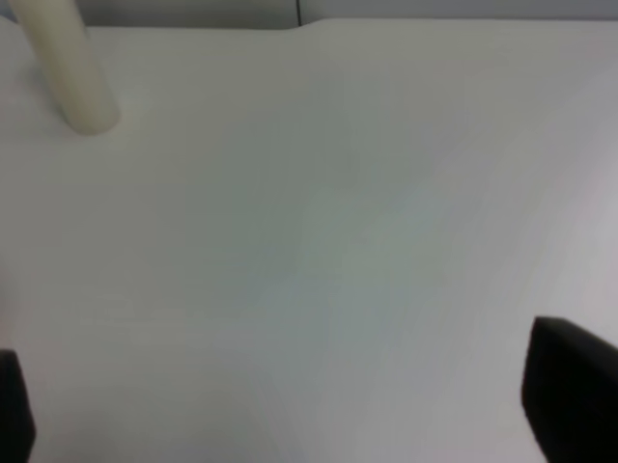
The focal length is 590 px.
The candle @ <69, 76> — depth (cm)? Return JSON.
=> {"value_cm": 42.5}
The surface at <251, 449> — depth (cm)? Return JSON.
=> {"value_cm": 31.0}
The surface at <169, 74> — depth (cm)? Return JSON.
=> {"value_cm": 51.1}
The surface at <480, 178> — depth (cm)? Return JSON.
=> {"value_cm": 42.5}
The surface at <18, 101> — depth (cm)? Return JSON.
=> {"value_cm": 49.1}
